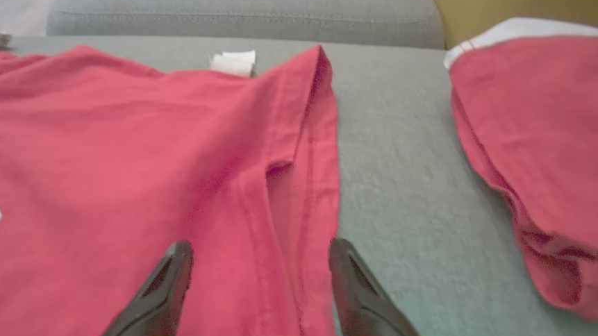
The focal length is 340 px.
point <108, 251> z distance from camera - 5 in
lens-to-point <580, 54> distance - 7 in
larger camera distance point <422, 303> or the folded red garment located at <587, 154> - The folded red garment located at <587, 154>
